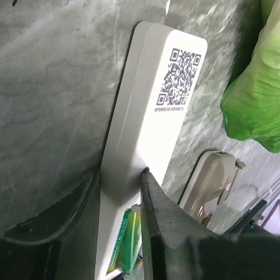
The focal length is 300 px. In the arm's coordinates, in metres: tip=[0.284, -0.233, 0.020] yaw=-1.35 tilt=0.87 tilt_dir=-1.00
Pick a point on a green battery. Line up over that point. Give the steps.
Green battery: at (129, 241)
Going straight down, the gripper lands at: (122, 177)
Offset right in the image: about -0.003 m
Offset up in the image: about -0.044 m
Image right, in the arm's axes = (cos(yaw), sin(yaw)) = (cos(-1.35), sin(-1.35)) = (0.219, -0.976)
Image up, in the arm's axes = (-sin(yaw), cos(yaw)) = (0.976, 0.219)
Move = offset right * image right + offset up * image up = -0.003 * (0.219, -0.976) + (-0.044) * (0.976, 0.219) = (-0.044, -0.007) m
New position = tip + move = (0.284, -0.233) + (-0.044, -0.007) = (0.240, -0.240) m
Length of the move = sqrt((-0.044)^2 + (-0.007)^2) = 0.045 m
Lined up before the move (within 0.02 m)? 0.045 >= 0.02, so no
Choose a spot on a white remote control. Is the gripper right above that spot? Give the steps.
White remote control: at (151, 109)
Going straight down, the gripper lands at: (122, 177)
Offset right in the image: about 0.009 m
Offset up in the image: about 0.038 m
Image right, in the arm's axes = (cos(yaw), sin(yaw)) = (cos(-1.35), sin(-1.35)) = (0.219, -0.976)
Image up, in the arm's axes = (-sin(yaw), cos(yaw)) = (0.976, 0.219)
Move = offset right * image right + offset up * image up = 0.009 * (0.219, -0.976) + 0.038 * (0.976, 0.219) = (0.039, 0.000) m
New position = tip + move = (0.284, -0.233) + (0.039, 0.000) = (0.323, -0.233) m
Length of the move = sqrt(0.039^2 + 0.000^2) = 0.039 m
Lined up (within 0.02 m)? 0.039 >= 0.02, so no
